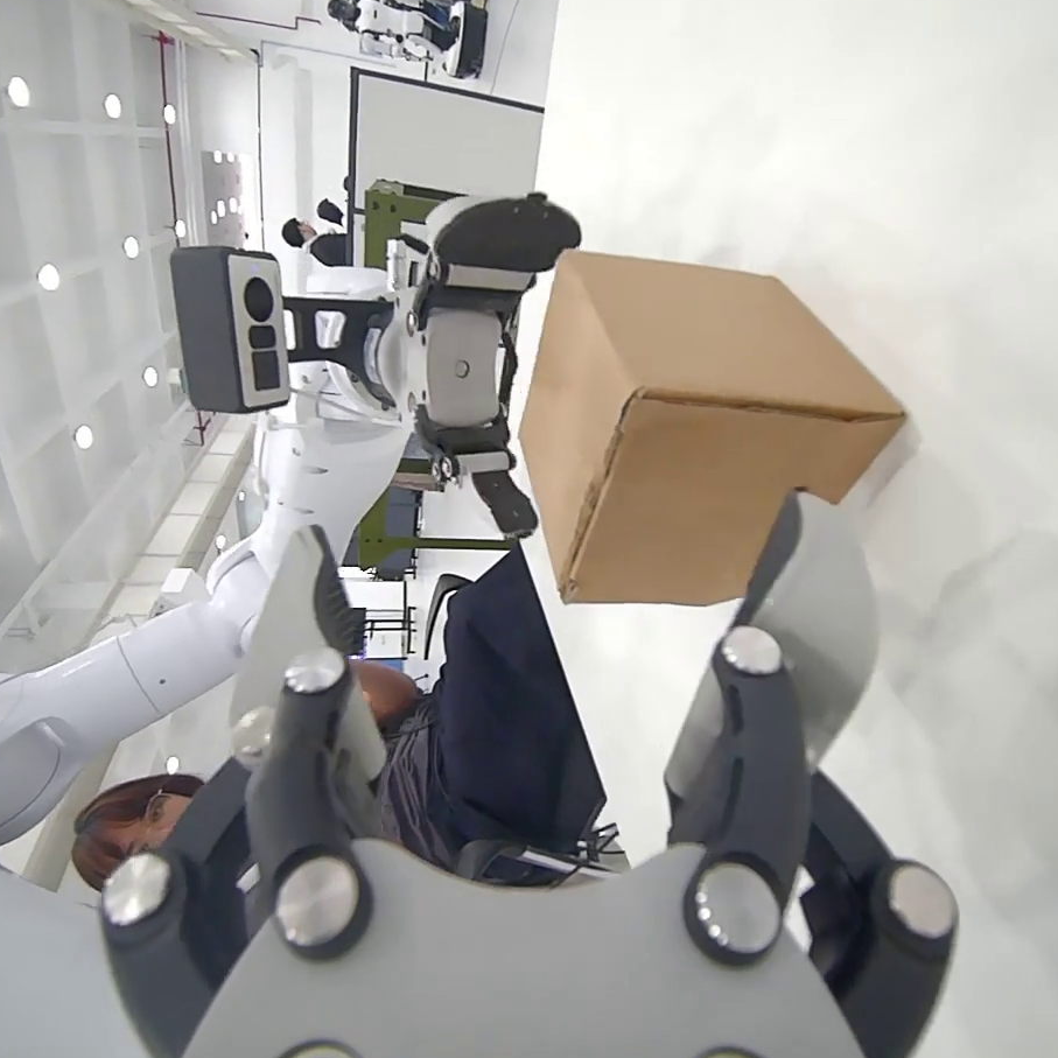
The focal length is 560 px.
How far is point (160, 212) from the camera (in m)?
6.04
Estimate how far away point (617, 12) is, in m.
0.33
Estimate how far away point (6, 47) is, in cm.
400.5
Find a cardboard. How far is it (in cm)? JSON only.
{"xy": [689, 394], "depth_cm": 12.9}
